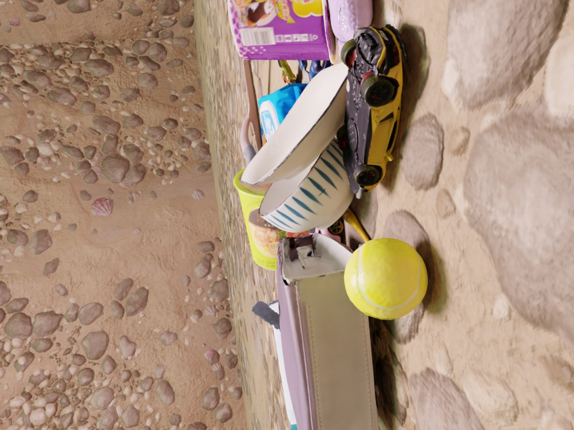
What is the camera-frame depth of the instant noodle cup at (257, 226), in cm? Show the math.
Edges: (243, 169), (269, 269)
True span parallel to the image plane ≈ 13.8 cm
Span in pixels = √((269 − 243)² + (269 − 169)²) = 103 px
Focal length ≈ 550 px
Distance = focal length × true span ÷ span in pixels = 550 × 13.8 ÷ 103 = 73.7 cm
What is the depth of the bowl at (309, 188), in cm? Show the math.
Edges: (260, 215), (342, 155)
True span parallel to the image plane ≈ 11.1 cm
Span in pixels = √((342 − 260)² + (215 − 155)²) = 102 px
Distance = focal length × true span ÷ span in pixels = 550 × 11.1 ÷ 102 = 59.9 cm
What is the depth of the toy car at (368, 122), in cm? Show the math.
Edges: (366, 26), (361, 195)
True span parallel to the image plane ≈ 14.5 cm
Span in pixels = √((366 − 361)² + (195 − 26)²) = 169 px
Distance = focal length × true span ÷ span in pixels = 550 × 14.5 ÷ 169 = 47.2 cm
